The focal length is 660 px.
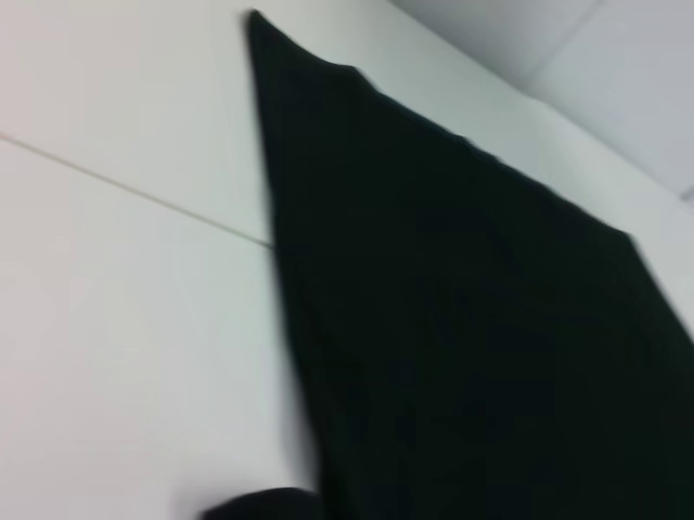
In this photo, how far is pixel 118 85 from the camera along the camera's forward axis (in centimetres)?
37.3

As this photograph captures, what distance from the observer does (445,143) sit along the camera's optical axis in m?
0.628

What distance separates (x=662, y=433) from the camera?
495 millimetres

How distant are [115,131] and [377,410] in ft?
0.643

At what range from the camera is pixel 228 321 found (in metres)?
0.304

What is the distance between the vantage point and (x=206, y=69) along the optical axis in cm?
44.7

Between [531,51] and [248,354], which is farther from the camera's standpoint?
[531,51]

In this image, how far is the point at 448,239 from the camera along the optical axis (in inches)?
19.65

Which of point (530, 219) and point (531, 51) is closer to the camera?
point (530, 219)

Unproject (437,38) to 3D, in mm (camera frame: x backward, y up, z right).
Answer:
(-871, 296, 128)

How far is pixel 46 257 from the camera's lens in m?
0.266

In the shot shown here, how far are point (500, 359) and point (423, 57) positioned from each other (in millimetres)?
462

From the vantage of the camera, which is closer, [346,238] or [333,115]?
[346,238]

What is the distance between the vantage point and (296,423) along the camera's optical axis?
28.9 centimetres

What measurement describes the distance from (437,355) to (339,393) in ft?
0.301

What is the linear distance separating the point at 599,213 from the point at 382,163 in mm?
380

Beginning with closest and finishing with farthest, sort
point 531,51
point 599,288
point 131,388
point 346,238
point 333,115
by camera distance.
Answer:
point 131,388, point 346,238, point 333,115, point 599,288, point 531,51

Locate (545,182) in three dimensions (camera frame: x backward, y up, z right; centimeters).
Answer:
(-74.0, 9.1, 23.0)

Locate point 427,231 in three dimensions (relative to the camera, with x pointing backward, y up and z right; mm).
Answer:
(-487, 24, 65)

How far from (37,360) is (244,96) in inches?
10.57

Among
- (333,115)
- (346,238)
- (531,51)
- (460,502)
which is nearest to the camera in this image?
(460,502)

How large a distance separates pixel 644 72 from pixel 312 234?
2.560 feet

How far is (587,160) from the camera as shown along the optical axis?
91.3 centimetres
